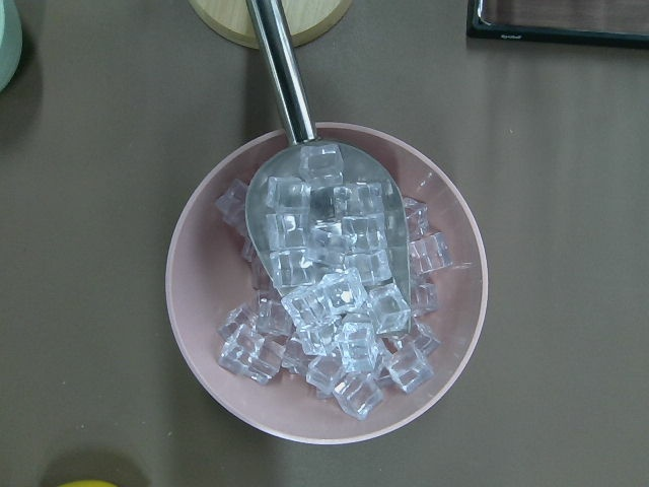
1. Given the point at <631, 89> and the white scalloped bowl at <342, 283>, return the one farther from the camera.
I don't see a white scalloped bowl.
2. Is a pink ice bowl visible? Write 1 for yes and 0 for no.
1
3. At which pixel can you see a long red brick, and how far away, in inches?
I don't see the long red brick anywhere in the frame.
